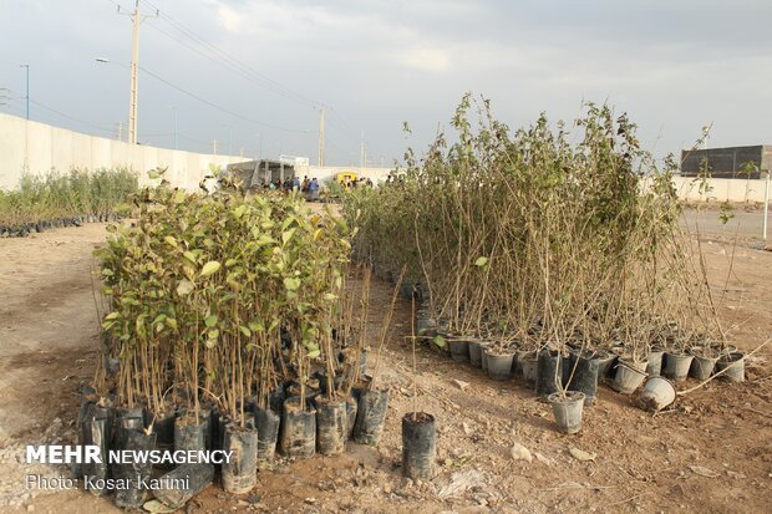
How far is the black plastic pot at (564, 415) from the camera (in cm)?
300.0
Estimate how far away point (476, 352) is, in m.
3.99
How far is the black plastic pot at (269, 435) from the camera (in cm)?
257.2
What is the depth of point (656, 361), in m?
3.76
